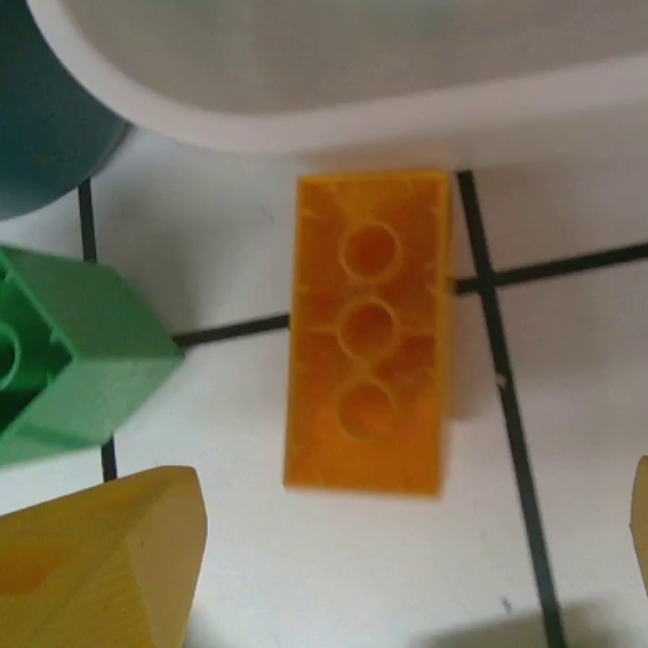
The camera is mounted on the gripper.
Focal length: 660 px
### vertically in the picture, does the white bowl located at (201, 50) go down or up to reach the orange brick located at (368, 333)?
Down.

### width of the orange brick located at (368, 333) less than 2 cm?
No.

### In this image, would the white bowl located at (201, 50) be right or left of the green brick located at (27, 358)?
Right.

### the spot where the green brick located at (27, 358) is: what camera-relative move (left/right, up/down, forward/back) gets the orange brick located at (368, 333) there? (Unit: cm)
6.6 cm to the left; 0.4 cm down; 0.8 cm back.

